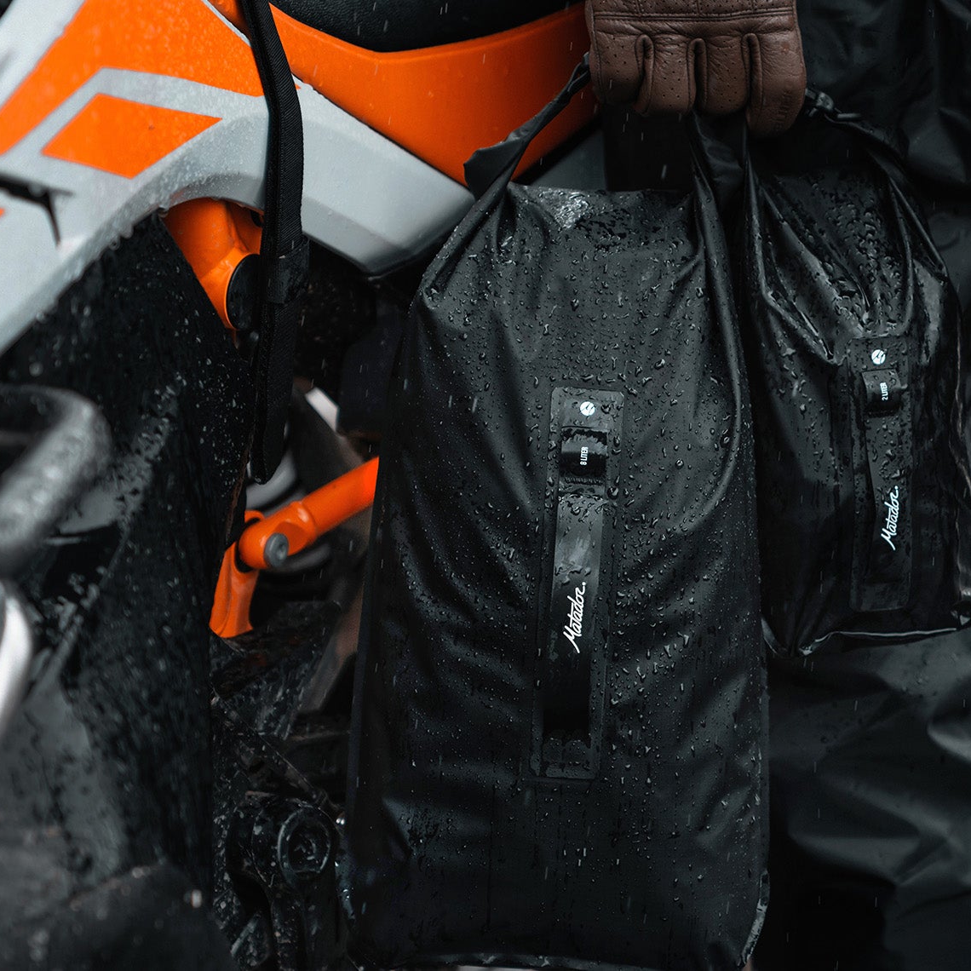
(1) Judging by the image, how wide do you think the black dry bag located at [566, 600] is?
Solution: Close to 184 mm.
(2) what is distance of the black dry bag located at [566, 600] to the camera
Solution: About 1069 mm from the camera.
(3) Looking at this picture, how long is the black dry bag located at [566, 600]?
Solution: It's about 430 mm long.
